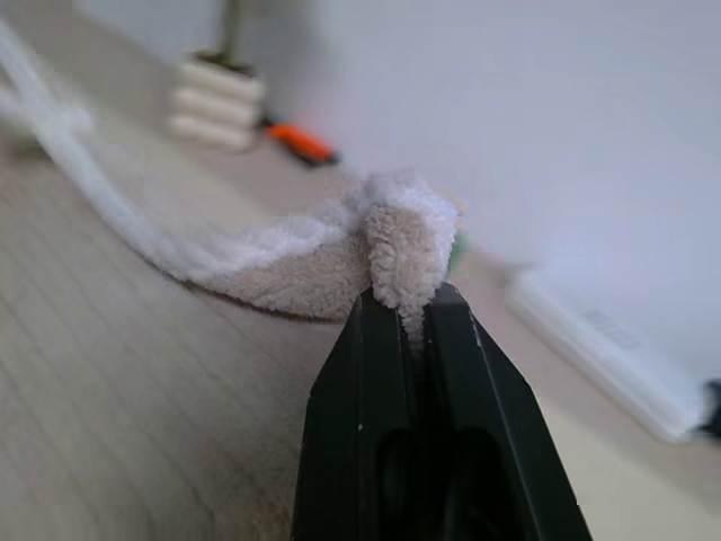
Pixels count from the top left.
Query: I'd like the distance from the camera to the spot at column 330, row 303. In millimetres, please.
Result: 115 millimetres
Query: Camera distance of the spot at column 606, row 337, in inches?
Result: 16.1 inches
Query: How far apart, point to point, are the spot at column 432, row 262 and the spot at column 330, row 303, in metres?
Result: 0.042 metres
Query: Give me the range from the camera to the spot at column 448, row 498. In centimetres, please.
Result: 6.2 centimetres
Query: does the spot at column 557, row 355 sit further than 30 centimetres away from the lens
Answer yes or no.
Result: Yes
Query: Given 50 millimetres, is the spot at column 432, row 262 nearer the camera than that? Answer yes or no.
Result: No
